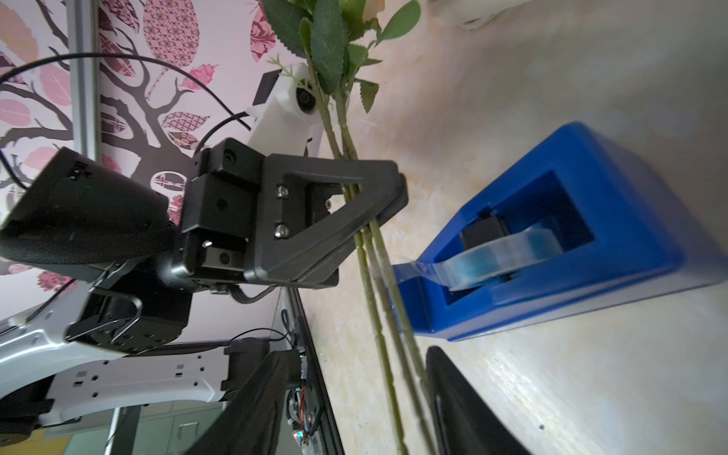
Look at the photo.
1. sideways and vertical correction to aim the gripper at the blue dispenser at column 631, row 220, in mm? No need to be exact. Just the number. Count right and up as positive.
(89, 50)
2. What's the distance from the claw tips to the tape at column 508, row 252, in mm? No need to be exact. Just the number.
76
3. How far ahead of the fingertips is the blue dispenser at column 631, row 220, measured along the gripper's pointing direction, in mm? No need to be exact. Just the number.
12
